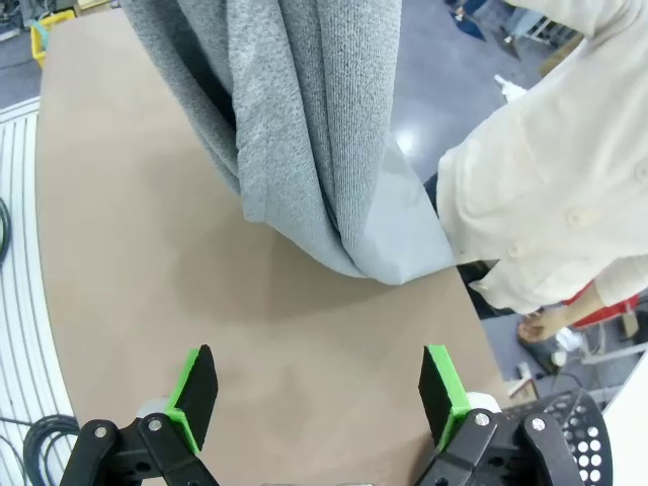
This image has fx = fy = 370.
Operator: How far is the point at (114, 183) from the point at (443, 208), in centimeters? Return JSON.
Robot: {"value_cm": 55.3}
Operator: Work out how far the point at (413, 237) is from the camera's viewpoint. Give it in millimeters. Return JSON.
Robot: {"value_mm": 539}
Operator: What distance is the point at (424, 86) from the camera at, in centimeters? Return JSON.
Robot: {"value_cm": 211.2}
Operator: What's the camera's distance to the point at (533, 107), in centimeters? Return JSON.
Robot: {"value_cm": 45.6}
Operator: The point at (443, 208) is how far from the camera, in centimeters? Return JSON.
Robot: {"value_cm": 65.4}
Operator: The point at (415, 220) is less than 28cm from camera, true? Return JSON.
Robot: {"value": false}
